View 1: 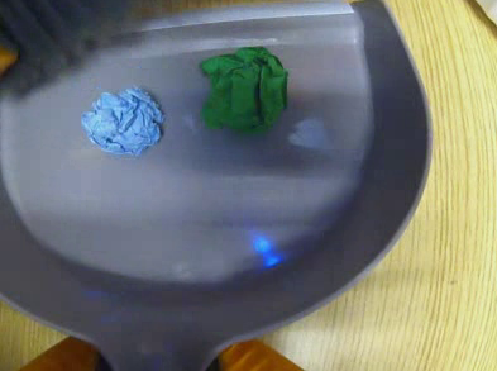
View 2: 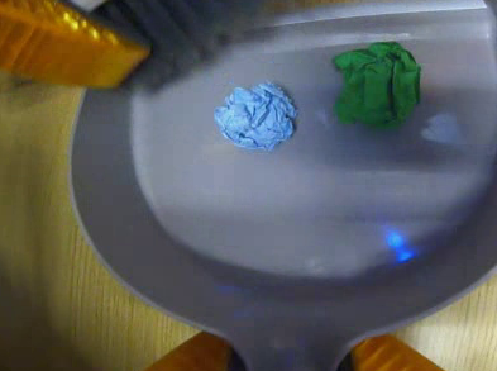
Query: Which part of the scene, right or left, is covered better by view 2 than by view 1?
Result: left
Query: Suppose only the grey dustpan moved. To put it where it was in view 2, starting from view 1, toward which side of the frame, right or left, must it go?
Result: right
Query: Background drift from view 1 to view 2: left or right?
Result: right
